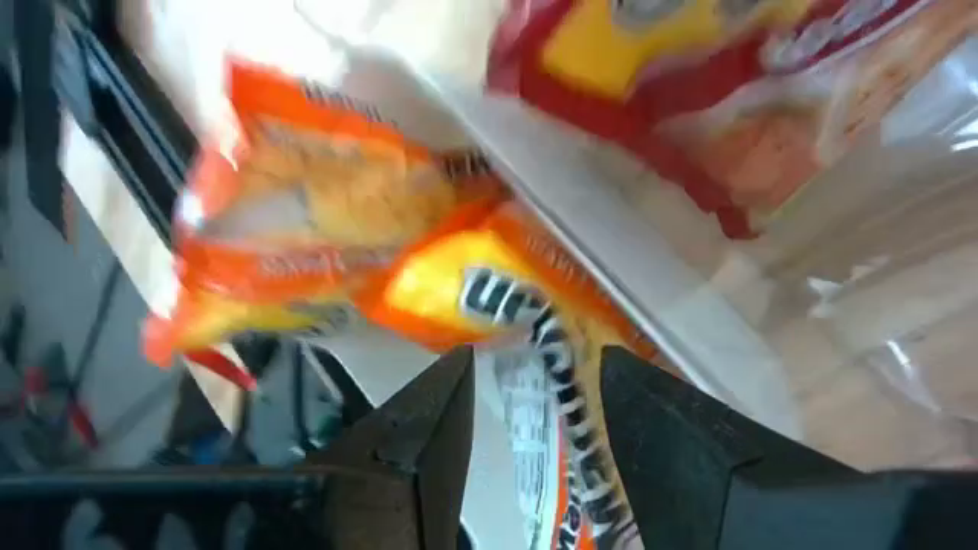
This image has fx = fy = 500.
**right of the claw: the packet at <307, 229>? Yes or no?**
No.

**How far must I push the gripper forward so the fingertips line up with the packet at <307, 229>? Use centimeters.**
~6.1 cm.

